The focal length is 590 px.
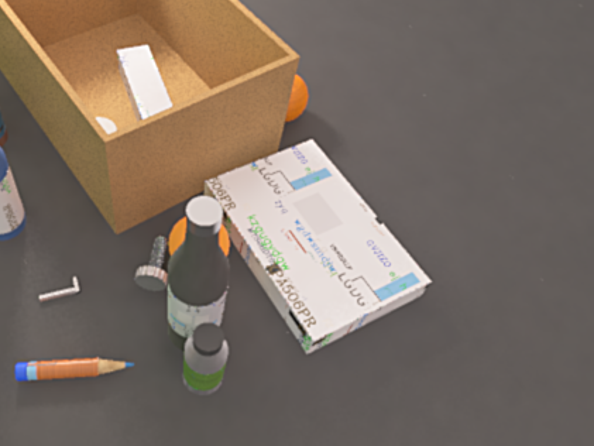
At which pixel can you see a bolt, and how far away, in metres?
(153, 273), 0.652 metres

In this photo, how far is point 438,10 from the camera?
110.4cm

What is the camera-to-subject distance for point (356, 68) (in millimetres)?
978

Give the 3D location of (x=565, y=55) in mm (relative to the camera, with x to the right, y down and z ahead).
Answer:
(436, -278, 1082)

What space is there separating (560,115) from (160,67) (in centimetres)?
62.2

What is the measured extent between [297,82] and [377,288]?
1.049ft

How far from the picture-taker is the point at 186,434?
1.948 ft

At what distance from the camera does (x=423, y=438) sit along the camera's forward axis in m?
0.646

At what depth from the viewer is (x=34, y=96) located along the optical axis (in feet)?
2.433

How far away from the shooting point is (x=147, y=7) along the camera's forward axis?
933mm

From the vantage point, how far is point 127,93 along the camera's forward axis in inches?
33.52

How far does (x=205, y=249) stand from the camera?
0.500 meters

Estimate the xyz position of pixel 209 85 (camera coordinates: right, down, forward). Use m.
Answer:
(-0.136, -0.210, 0.888)
